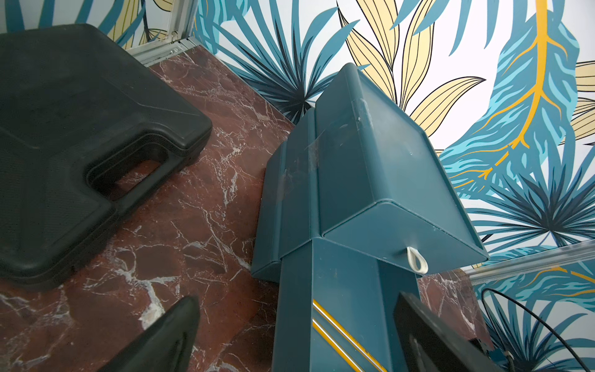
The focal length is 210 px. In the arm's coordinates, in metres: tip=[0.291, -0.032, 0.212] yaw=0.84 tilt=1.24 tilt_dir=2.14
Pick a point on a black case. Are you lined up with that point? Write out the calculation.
Black case: pixel (91, 117)
Going straight down, the gripper lands at: (178, 337)
Gap right in the image ≈ -0.152 m
Gap up in the image ≈ 0.159 m
Image right, in the arm's axes = (cos(yaw), sin(yaw)) = (cos(0.84), sin(0.84)) = (0.667, 0.745)
Image up, in the arm's axes = (-sin(yaw), cos(yaw)) = (-0.745, 0.667)
Move = gap right * image right + gap up * image up = -0.152 * (0.667, 0.745) + 0.159 * (-0.745, 0.667) = (-0.220, -0.007) m
New position = tip + move = (0.291, -0.032) + (-0.220, -0.007) = (0.071, -0.039) m
Length of the move = sqrt((-0.220)^2 + (-0.007)^2) = 0.220 m
Lined up (within 0.02 m)? 0.220 >= 0.02, so no
